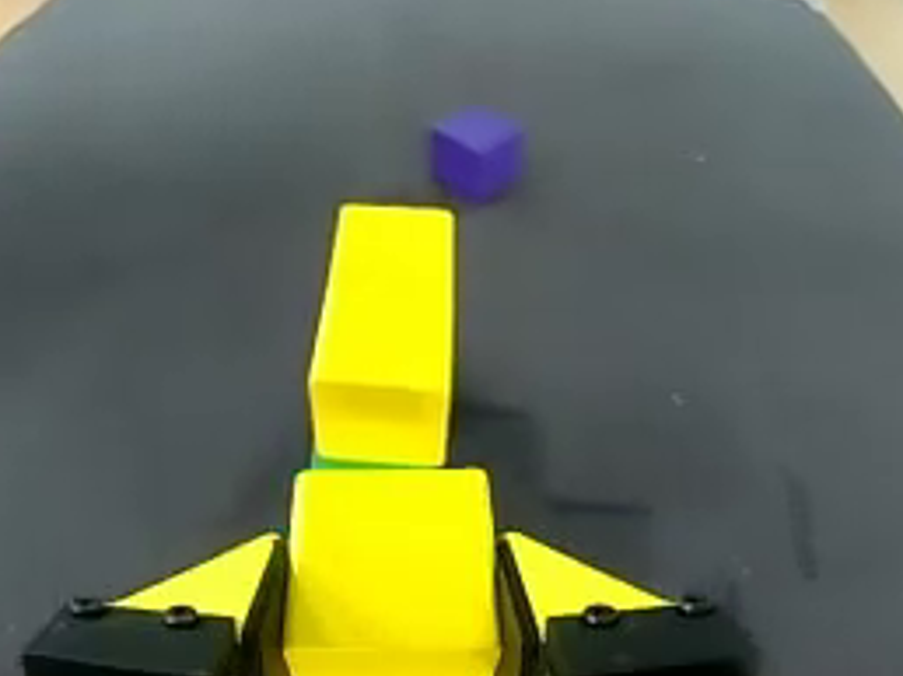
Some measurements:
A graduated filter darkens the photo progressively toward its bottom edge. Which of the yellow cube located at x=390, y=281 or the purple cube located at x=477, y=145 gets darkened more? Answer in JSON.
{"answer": "the yellow cube"}
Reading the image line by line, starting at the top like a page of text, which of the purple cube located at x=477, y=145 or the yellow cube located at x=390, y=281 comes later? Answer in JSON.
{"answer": "the yellow cube"}
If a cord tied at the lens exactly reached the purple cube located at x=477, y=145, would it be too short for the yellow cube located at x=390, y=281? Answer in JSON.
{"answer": "no"}
